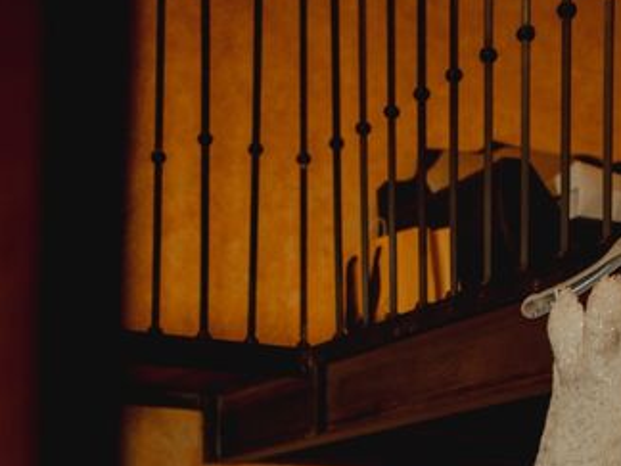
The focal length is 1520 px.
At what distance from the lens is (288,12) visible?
5.42m

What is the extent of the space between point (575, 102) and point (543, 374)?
3.01 metres

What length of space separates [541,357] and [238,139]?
2291 millimetres

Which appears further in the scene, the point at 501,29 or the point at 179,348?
the point at 501,29

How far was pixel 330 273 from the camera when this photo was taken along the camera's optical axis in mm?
5334

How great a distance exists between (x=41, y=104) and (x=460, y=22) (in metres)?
5.21

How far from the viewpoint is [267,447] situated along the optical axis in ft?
14.7

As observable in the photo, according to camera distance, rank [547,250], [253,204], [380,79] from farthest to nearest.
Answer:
1. [380,79]
2. [253,204]
3. [547,250]

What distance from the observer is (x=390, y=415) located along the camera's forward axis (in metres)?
3.74

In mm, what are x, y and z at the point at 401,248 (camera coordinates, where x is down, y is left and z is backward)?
(44, -260, -4329)

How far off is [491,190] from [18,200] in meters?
2.74

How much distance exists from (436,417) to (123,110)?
287cm

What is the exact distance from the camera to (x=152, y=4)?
507 cm

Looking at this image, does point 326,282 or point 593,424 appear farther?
point 326,282

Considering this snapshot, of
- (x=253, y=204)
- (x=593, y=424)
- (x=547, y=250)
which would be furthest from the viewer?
(x=253, y=204)

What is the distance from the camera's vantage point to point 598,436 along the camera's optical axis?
274 cm

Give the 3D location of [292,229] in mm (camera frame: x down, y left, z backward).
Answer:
(-13, 64, -5314)

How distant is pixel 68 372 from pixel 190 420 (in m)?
4.28

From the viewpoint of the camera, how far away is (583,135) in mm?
6006

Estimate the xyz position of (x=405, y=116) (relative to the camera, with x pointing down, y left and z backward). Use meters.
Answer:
(-0.43, -0.35, -5.63)

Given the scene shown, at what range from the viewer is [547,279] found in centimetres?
313

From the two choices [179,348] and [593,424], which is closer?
[593,424]

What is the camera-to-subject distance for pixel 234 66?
531 cm
